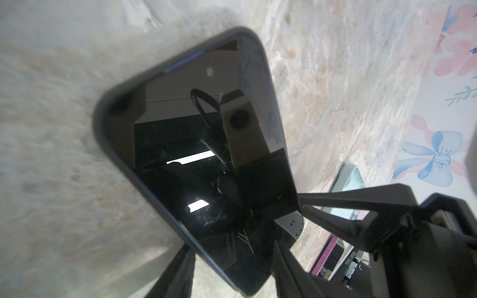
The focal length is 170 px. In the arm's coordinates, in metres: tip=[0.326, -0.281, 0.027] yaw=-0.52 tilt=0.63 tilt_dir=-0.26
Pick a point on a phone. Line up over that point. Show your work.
Phone: pixel (187, 127)
Going straight down, the gripper lands at: (224, 238)
Offset right in the image ≈ -0.016 m
Offset up in the image ≈ 0.064 m
Image right, in the arm's axes = (cos(yaw), sin(yaw)) = (cos(-0.52), sin(-0.52)) = (0.868, -0.497)
Image up, in the arm's axes = (-sin(yaw), cos(yaw)) = (0.497, 0.868)
Move = offset right × image right + offset up × image up = -0.016 × (0.868, -0.497) + 0.064 × (0.497, 0.868) = (0.018, 0.064) m
Goal = tip + move = (0.326, -0.281) + (0.018, 0.064) = (0.344, -0.217) m
Distance to move = √(0.018² + 0.064²) = 0.066 m
Lined up to begin with (within 0.02 m)? 0.066 ≥ 0.02, so no
